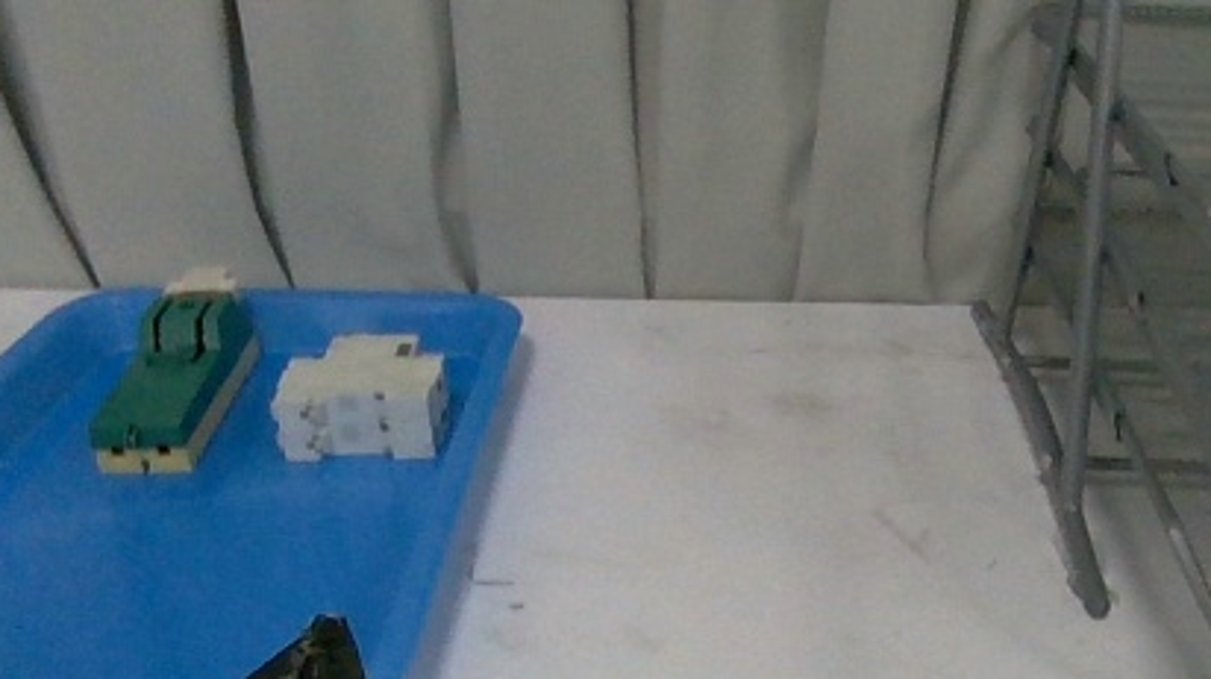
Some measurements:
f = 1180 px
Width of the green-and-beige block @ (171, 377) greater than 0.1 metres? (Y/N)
N

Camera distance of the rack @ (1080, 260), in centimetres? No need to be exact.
About 51 centimetres

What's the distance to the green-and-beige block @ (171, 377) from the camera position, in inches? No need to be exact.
About 23 inches

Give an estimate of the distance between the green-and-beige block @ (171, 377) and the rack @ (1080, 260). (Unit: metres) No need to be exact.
About 0.44 metres

